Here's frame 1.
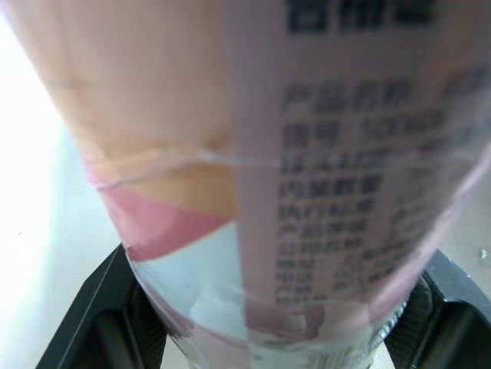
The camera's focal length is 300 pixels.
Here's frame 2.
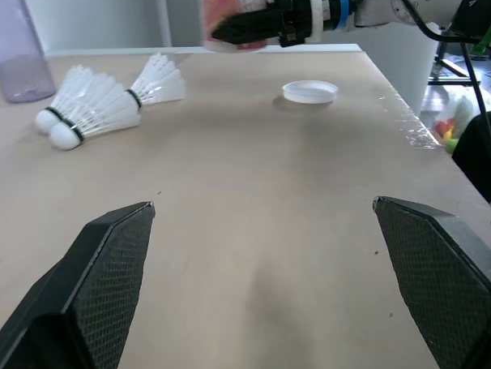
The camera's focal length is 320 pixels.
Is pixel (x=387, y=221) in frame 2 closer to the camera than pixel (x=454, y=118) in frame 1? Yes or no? No.
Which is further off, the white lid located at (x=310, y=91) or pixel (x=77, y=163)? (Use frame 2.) The white lid located at (x=310, y=91).
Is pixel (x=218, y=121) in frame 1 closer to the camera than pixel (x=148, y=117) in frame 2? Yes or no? Yes.
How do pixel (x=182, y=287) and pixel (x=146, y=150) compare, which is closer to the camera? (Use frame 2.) Pixel (x=182, y=287).
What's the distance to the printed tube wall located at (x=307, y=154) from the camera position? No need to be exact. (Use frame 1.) 43 mm.
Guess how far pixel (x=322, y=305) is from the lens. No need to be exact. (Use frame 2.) 138 mm.
